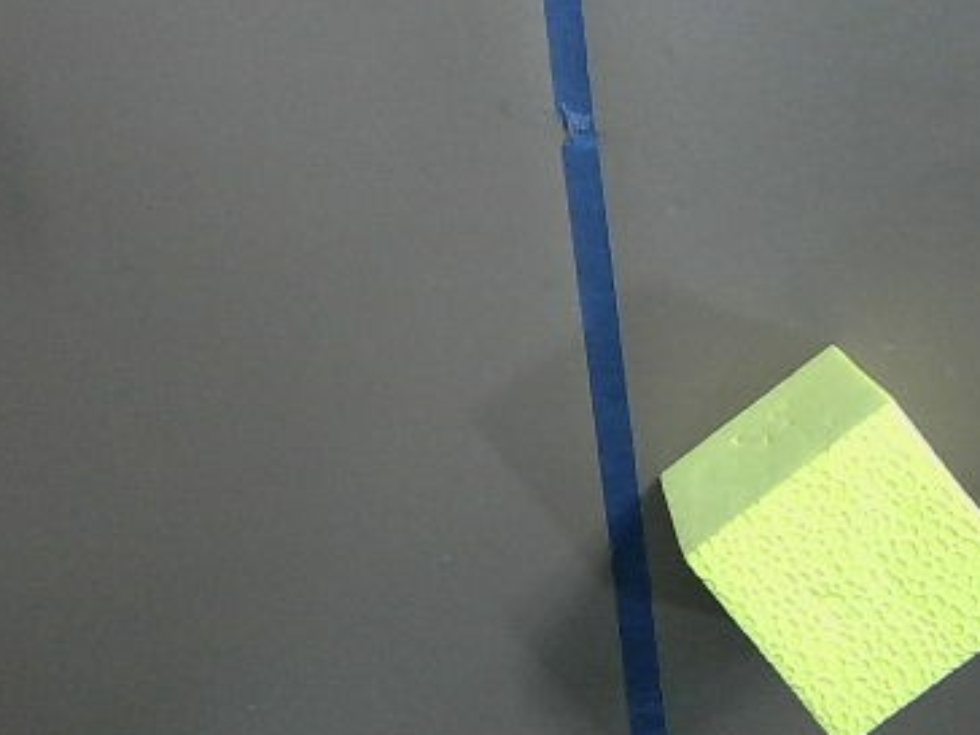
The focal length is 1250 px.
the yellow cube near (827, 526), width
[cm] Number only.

8.0

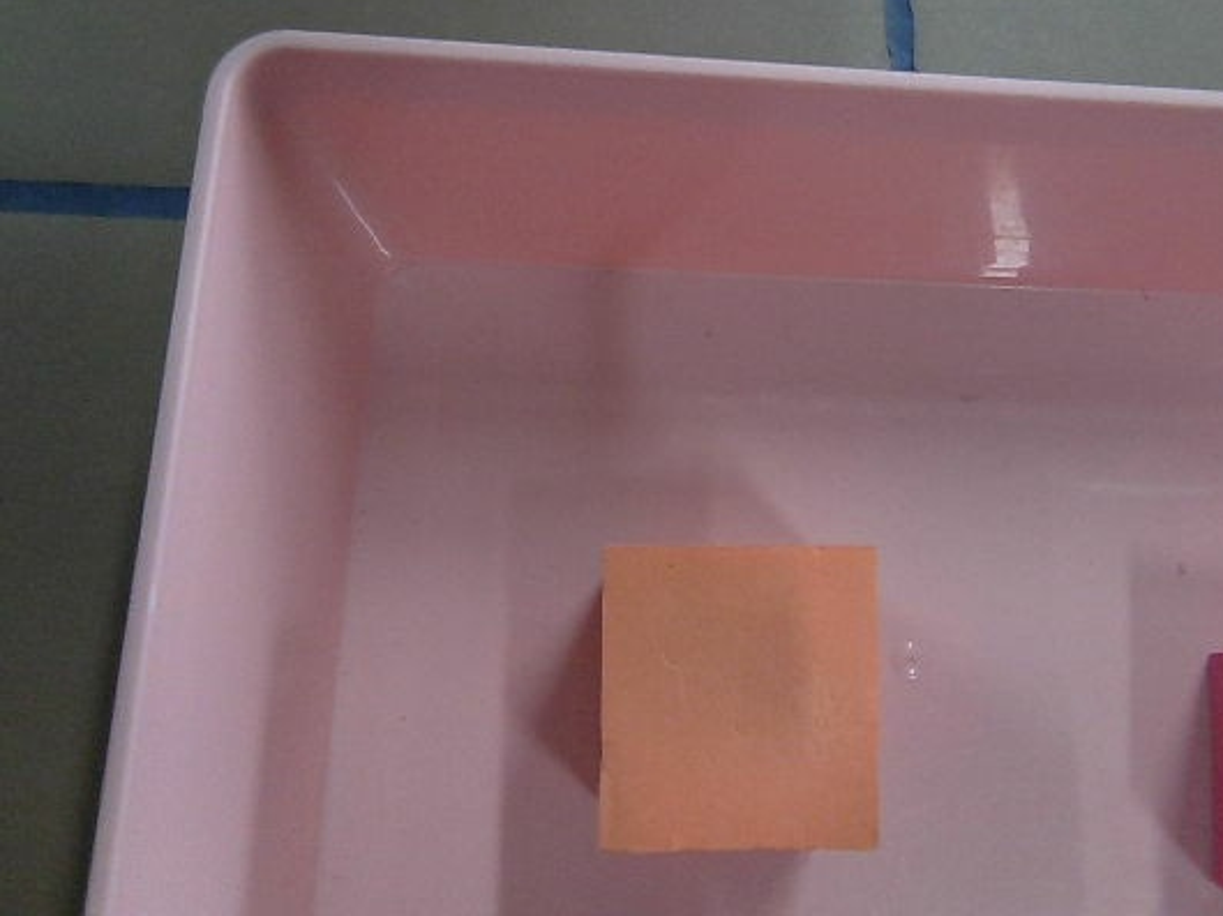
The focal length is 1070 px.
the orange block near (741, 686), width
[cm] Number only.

5.9

